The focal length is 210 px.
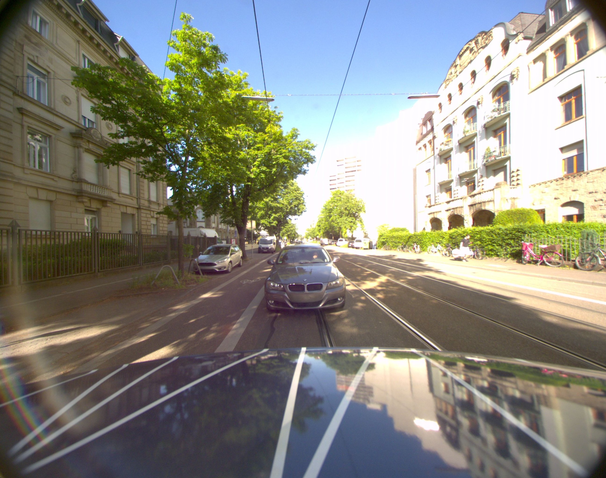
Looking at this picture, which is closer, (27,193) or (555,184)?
(27,193)

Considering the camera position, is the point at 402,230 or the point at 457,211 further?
the point at 402,230

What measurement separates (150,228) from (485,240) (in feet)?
88.8

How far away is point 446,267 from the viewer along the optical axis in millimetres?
11855

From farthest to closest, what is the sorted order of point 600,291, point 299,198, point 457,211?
point 299,198
point 457,211
point 600,291

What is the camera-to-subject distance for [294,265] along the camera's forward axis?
6.48 m

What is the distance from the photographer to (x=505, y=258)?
11858 millimetres

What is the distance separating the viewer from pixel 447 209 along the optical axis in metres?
22.2

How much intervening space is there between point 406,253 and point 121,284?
72.6 ft

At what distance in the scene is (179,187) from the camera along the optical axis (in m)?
7.36

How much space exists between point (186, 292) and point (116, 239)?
599 cm

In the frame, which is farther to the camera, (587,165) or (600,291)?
(587,165)

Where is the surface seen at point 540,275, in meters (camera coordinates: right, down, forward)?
(9.32, 1.37, 8.41)

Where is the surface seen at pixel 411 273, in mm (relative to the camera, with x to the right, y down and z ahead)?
(5008, 1508, 9900)

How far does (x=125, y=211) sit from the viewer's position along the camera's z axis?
58.6ft

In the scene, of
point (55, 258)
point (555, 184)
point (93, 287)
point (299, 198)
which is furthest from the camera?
point (299, 198)

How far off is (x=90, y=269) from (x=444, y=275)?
15.4m

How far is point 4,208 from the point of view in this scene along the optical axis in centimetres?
1036

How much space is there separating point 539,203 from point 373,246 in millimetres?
16319

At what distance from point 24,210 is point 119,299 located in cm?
1106

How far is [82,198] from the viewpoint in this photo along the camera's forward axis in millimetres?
13997

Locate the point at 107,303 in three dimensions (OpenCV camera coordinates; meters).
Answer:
(-5.62, 1.76, 6.07)

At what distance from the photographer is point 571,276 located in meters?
8.16
